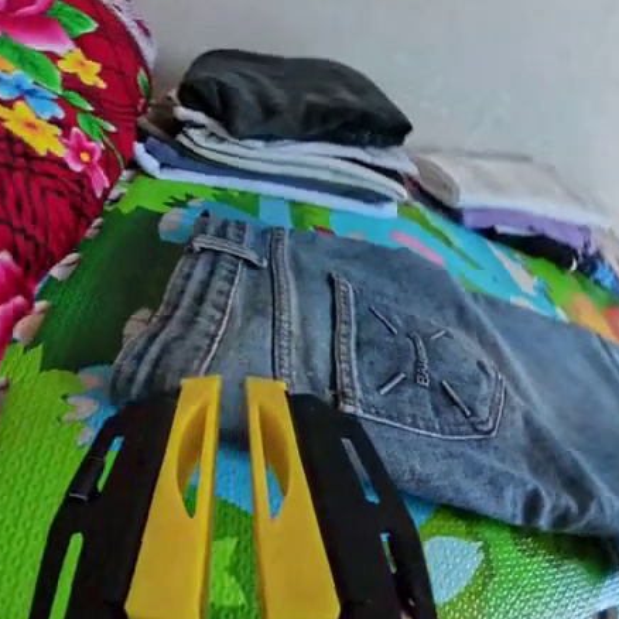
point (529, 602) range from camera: 249 millimetres
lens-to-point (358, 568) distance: 64 millimetres
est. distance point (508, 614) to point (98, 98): 720 millimetres
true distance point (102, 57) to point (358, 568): 691 millimetres
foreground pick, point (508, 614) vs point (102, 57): Point (508, 614)
